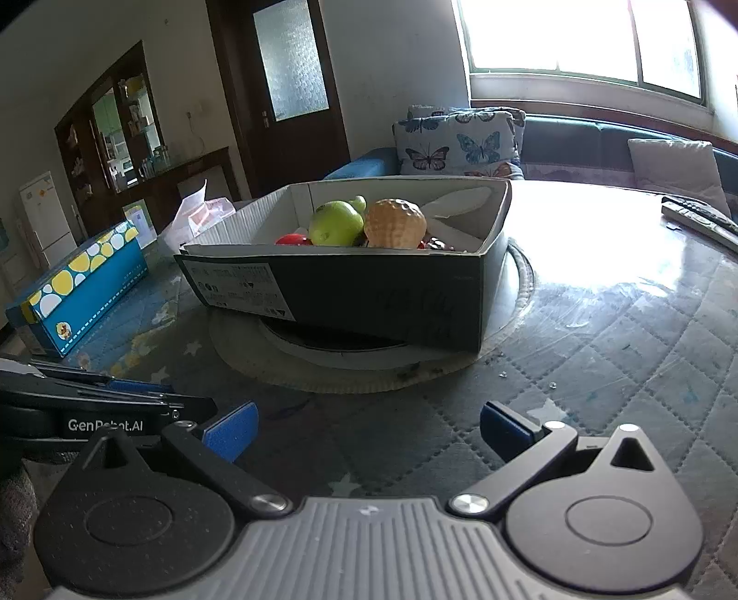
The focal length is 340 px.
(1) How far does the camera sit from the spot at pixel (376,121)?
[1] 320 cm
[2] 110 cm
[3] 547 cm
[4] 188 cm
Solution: 4
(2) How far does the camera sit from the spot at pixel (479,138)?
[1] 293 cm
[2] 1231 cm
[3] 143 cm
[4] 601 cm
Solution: 3
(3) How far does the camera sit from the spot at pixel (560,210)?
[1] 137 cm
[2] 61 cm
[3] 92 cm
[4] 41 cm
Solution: 4
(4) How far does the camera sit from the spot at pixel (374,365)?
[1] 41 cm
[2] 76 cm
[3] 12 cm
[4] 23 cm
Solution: 4
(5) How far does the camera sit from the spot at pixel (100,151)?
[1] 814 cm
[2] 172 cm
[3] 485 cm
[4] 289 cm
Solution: 4
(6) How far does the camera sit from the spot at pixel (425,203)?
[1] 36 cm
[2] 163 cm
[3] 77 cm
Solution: 1
